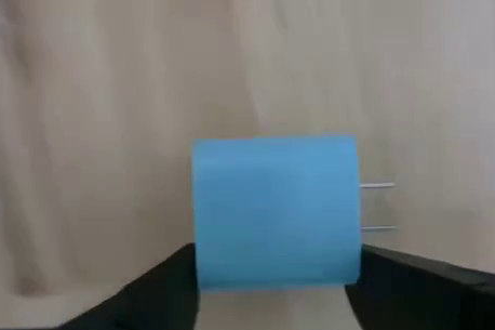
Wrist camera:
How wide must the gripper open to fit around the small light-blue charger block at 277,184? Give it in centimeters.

about 4.3 cm

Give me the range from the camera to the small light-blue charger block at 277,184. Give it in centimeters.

about 9.2 cm

